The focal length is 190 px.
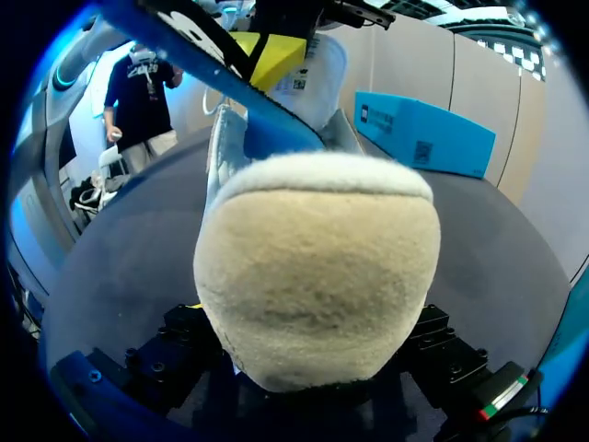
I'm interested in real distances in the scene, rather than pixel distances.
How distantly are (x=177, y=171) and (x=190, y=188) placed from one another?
0.383 ft

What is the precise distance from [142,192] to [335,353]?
0.41 metres

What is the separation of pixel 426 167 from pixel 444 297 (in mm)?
312

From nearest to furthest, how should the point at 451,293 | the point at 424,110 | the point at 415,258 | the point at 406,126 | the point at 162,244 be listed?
the point at 415,258 < the point at 451,293 < the point at 162,244 < the point at 424,110 < the point at 406,126

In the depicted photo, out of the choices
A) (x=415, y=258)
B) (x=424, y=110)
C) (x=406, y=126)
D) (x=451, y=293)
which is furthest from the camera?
(x=406, y=126)

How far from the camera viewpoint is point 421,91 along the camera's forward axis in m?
1.24

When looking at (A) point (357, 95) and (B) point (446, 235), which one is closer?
(B) point (446, 235)

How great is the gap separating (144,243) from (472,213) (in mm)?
468

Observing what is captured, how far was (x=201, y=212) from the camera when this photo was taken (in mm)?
217

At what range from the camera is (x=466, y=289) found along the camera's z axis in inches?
5.15

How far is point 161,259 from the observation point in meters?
0.16

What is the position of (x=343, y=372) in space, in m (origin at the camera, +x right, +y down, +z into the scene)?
(0.012, 0.049, 0.050)

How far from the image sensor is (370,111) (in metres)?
0.45

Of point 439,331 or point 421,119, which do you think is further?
point 421,119

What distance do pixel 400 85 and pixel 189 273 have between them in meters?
1.99

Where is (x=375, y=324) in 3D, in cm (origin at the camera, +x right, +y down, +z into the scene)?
(1.9, 2.8, 4.8)

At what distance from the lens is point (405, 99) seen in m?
0.29

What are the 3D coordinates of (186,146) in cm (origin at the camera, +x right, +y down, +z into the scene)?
(-37.5, -24.6, 47.9)

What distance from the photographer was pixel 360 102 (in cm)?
50.8

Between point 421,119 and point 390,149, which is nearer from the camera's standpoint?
point 421,119

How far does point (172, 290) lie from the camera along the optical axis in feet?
0.43

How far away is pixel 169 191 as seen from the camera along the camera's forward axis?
0.26 metres

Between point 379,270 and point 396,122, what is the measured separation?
414mm
